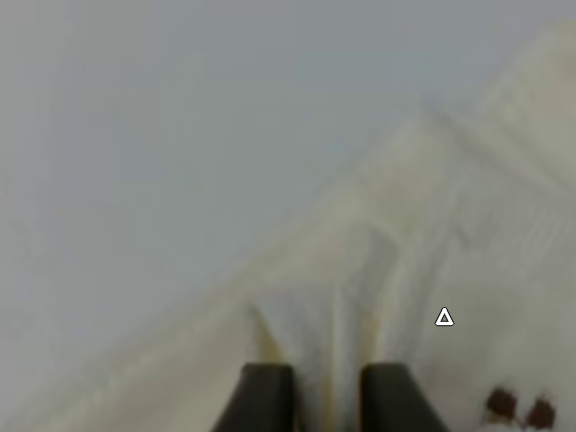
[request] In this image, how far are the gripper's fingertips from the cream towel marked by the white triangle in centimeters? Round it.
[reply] 5 cm away.
